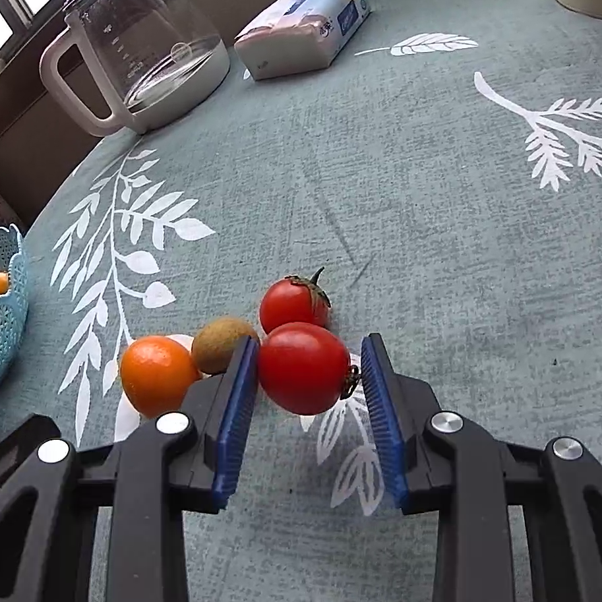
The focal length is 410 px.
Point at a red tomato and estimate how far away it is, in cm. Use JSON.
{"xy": [304, 365], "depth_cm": 11.1}
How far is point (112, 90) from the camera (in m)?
0.397
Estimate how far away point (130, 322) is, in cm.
22.5
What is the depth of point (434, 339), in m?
0.141
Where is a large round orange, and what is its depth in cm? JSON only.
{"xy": [157, 368], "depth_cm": 15.1}
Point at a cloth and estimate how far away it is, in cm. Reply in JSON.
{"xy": [545, 198], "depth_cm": 15.6}
